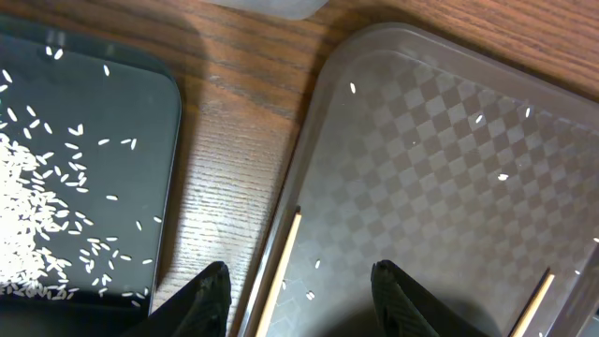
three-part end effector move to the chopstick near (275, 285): Left by 1.9 cm, then down by 10.7 cm, then forward by 9.5 cm
